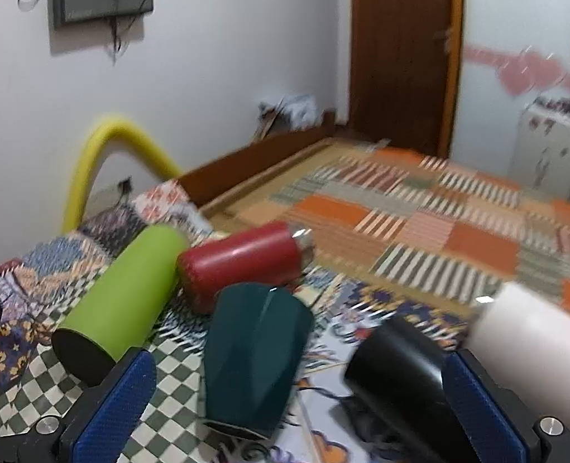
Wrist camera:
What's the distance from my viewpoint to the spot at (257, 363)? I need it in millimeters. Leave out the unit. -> 150
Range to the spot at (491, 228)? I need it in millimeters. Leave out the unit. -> 643
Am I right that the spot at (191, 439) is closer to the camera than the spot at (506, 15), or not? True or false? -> True.
